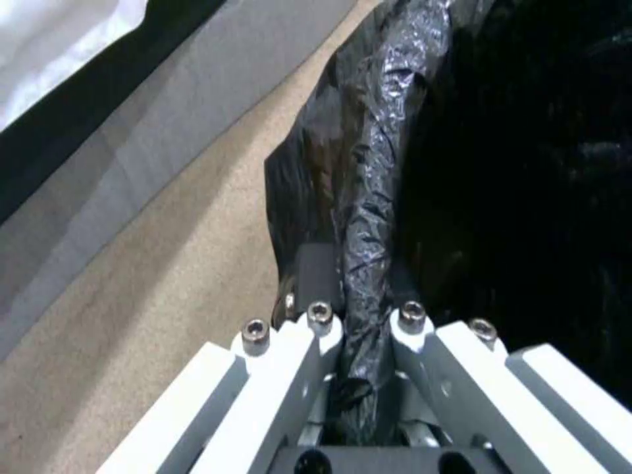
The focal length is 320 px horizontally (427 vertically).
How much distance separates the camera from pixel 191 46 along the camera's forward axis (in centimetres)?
51.8

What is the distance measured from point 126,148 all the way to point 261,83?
29.8 cm

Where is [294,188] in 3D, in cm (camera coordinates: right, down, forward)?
(-1.0, -1.7, 15.2)

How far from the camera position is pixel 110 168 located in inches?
19.28

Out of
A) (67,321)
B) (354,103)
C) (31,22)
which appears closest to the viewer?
(354,103)

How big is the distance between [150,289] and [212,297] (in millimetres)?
103

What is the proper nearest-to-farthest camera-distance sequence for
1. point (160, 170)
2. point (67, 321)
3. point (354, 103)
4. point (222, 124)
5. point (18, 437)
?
point (354, 103), point (18, 437), point (67, 321), point (160, 170), point (222, 124)

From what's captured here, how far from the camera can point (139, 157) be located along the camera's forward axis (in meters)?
0.525

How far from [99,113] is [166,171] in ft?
0.637

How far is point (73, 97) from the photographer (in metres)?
0.350

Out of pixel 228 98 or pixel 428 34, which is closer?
pixel 428 34

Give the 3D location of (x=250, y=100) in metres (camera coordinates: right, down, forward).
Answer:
(-0.139, -0.218, 0.686)

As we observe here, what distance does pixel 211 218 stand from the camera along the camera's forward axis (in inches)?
22.66

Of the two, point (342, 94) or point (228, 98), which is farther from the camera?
point (228, 98)

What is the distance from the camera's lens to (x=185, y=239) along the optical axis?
1.821 feet

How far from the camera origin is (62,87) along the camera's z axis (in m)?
0.331

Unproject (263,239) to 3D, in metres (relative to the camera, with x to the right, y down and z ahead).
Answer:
(-0.091, 0.005, 0.557)

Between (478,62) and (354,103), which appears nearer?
(354,103)

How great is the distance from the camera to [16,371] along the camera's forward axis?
1.495 ft

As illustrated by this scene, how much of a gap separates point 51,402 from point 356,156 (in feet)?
1.755

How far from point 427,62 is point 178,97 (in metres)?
0.513

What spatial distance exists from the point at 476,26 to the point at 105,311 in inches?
21.88

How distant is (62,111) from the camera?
1.133ft
